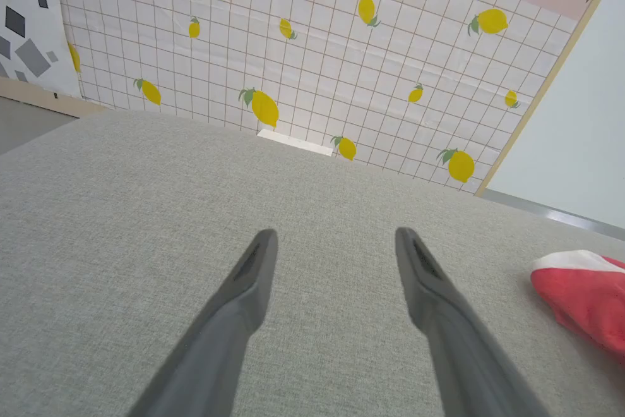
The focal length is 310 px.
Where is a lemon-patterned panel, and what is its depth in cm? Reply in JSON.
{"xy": [300, 62], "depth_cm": 77.9}
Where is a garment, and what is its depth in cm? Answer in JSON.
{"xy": [602, 297], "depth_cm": 21.8}
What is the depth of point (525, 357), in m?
0.207
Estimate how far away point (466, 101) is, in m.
0.779
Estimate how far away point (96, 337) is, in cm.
16.0
